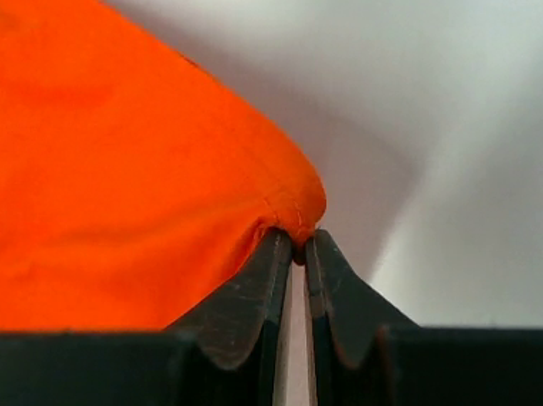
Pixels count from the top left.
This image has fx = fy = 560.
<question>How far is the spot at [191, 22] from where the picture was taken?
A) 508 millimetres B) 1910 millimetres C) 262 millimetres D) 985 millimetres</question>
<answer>C</answer>
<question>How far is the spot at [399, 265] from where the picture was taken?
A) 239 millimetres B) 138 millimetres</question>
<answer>A</answer>
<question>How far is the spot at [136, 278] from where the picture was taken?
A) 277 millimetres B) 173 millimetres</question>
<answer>A</answer>
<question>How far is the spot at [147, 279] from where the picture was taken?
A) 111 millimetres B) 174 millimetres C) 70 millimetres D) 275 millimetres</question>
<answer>D</answer>
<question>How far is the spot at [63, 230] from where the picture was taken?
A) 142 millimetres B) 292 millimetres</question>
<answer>B</answer>
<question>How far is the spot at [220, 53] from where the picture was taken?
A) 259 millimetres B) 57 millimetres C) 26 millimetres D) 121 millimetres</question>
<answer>A</answer>
